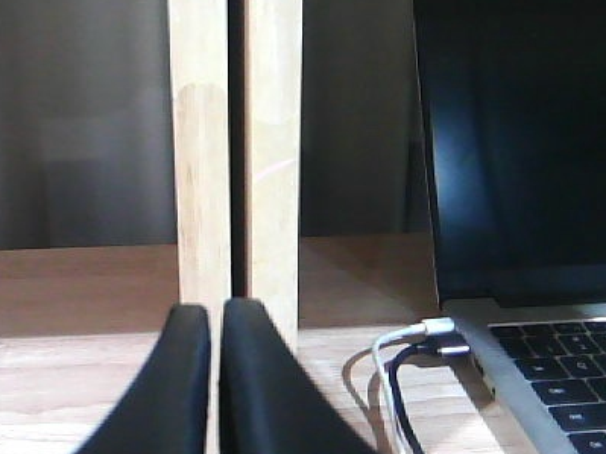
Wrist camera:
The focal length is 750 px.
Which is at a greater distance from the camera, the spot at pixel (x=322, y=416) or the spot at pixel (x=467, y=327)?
spot at pixel (x=467, y=327)
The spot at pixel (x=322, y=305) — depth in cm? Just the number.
50
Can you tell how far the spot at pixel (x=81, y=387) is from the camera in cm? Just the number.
42
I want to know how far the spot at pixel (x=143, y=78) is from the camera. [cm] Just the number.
60
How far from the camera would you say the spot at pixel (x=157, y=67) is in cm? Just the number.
60
